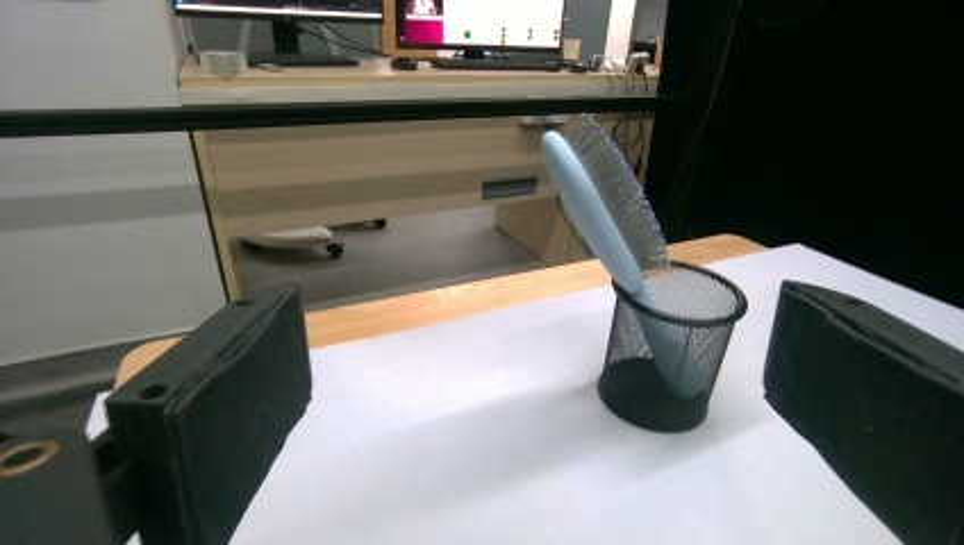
If this photo were flipped horizontally, left to right, would the monitor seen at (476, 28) be on the left or right side of the cup?
Right.
Plotting raw top-origin pixel (x, y) centers on a standard y-up chart, which point sits nearer the chart's bottom, the cup or the monitor?
The monitor.
Cropping away the half of the image with the cup, which half would be kept, left or right?
Left.
Flicking between left and right images of a stereo camera here, which would appear to jump less: the monitor or the cup?
The monitor.
Were the two exactly the same model, which would appear bigger in this gripper's view, the monitor or the cup?
The cup.
With pixel rows counted downward from the top edge, which has the smaller row number, the monitor or the cup?
The monitor.
